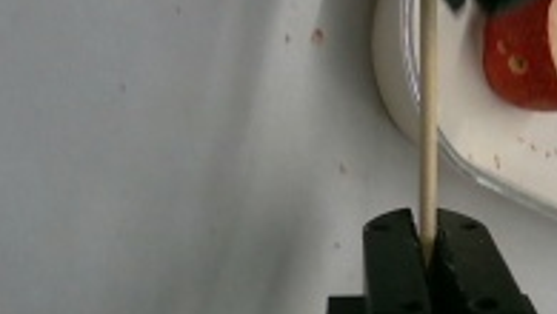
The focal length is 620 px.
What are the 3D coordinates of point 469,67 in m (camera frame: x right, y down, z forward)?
(0.045, -0.021, 0.142)

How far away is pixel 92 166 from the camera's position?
102 millimetres

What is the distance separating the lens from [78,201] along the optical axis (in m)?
0.101

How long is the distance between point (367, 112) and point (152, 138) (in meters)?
0.046

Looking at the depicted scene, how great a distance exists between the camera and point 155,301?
0.107 m

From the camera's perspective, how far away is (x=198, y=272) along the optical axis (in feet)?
0.363

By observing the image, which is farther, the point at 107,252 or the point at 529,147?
the point at 529,147

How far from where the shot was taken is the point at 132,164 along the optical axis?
10.5 centimetres

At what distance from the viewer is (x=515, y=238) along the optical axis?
0.157 metres

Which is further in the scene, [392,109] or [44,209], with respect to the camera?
[392,109]

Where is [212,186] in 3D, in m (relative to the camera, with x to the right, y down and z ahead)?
(-0.011, 0.006, 0.113)

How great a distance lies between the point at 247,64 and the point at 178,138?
0.062 feet

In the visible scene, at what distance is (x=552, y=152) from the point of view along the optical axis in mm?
159

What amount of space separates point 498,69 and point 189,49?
70 millimetres

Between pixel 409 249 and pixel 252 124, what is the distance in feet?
0.141

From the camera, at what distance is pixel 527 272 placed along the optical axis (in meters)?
0.159
